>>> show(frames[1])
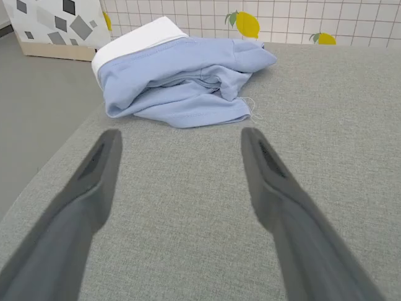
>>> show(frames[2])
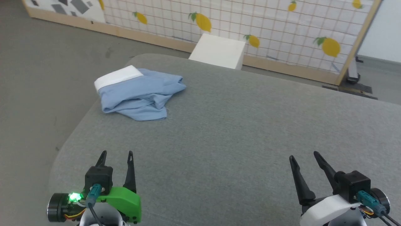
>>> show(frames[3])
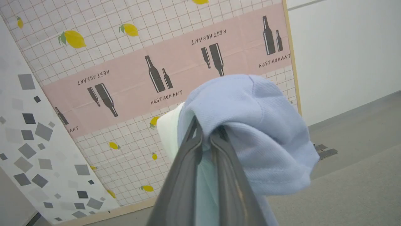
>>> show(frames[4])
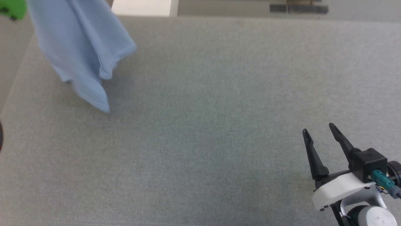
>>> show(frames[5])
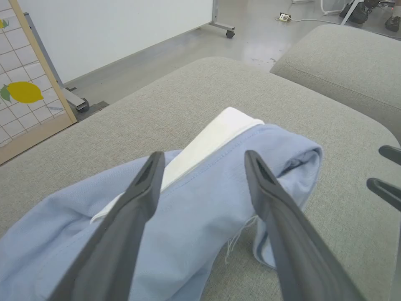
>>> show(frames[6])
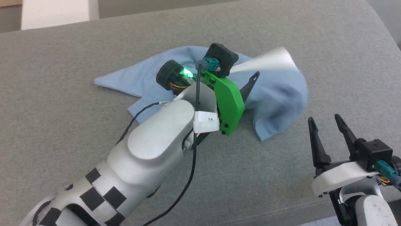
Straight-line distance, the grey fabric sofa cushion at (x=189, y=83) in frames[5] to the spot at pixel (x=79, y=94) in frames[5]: 77.8cm.
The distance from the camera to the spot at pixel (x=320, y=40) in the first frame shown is 98.7cm.
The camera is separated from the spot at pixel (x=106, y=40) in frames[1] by 121.9cm.
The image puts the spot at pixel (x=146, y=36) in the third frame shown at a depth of 69.6cm.
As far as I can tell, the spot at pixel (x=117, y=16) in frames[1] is 112.2cm from the camera.
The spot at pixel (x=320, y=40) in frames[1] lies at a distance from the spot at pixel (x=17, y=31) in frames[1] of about 135.0cm.
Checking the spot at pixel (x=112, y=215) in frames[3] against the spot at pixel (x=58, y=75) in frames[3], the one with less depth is the spot at pixel (x=58, y=75) in frames[3].
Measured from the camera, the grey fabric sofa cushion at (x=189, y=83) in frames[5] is 44.7cm away.
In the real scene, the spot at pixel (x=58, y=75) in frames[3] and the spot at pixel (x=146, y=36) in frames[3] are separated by 46.9cm, point to point.
